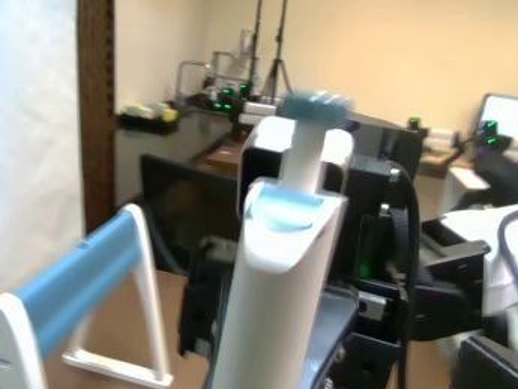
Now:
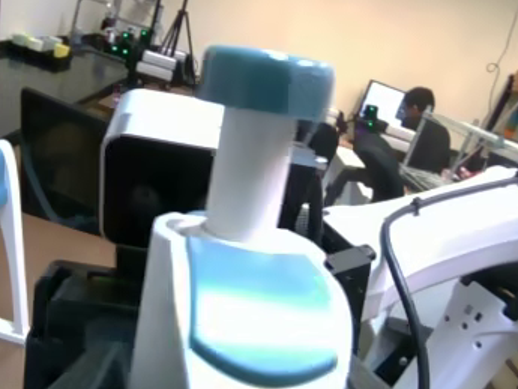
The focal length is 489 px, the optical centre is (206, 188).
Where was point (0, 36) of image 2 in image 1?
[117, 111]
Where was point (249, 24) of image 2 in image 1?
[346, 60]
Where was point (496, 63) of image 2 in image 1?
out of view
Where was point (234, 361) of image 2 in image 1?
moved
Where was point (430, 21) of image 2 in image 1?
out of view
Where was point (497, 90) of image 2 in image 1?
out of view
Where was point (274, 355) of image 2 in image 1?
moved
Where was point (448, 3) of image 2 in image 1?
out of view
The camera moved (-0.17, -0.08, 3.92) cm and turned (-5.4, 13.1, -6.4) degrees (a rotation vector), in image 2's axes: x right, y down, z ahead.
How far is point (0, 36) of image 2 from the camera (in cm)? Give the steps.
Match in image 1: (117, 111)
Lens distortion: small
With the camera's turn undone = (117, 111) rotated by (5.4, -13.1, 6.4) degrees = (4, 38)
Disparity in x = 4 - 0 = 4 px, too small to triangulate
Depth by eye: about 207.8 cm
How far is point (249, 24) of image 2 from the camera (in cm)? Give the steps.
Match in image 1: (346, 60)
Lens distortion: small
With the camera's turn undone = (346, 60) rotated by (5.4, -13.1, 6.4) degrees = (248, 26)
Disparity in y = 26 - 24 = 2 px, too small to triangulate
Depth by eye: about 327.9 cm
